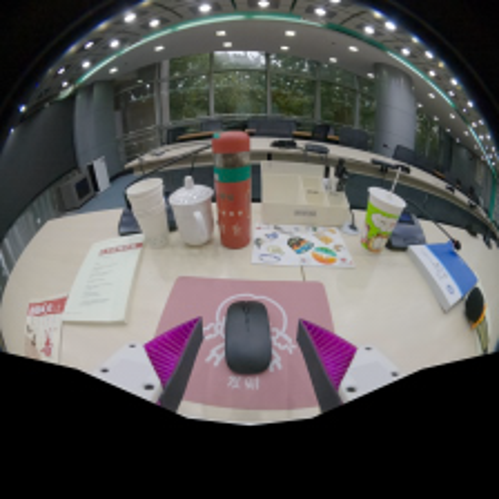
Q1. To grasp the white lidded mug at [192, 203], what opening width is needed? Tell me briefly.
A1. roughly 6.9 cm

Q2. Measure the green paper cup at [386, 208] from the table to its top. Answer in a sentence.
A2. It stands 13.4 cm high.

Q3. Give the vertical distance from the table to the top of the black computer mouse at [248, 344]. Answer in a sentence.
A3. Its top is 3.1 cm up.

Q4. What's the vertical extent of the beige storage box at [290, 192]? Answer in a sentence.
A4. It's 11.4 cm tall.

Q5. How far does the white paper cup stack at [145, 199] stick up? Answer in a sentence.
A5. It's 14.1 cm tall.

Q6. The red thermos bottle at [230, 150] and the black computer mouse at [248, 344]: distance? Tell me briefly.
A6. Straight line: 28.1 cm.

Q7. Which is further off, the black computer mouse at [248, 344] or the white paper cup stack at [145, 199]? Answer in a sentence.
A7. That would be the white paper cup stack.

